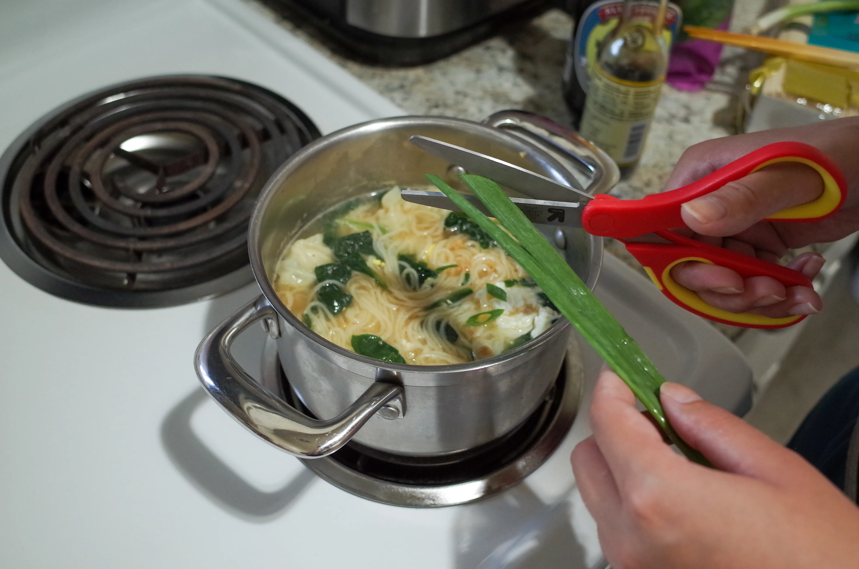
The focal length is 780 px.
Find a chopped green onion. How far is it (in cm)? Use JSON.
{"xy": [569, 295], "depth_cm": 35.2}
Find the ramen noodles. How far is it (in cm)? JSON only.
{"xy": [411, 283], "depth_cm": 52.8}
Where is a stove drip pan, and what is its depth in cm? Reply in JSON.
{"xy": [450, 467], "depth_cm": 44.2}
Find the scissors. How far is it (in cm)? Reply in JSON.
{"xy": [653, 218], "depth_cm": 37.7}
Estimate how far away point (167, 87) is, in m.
0.613
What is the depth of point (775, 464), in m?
0.294
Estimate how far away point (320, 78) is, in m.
0.630
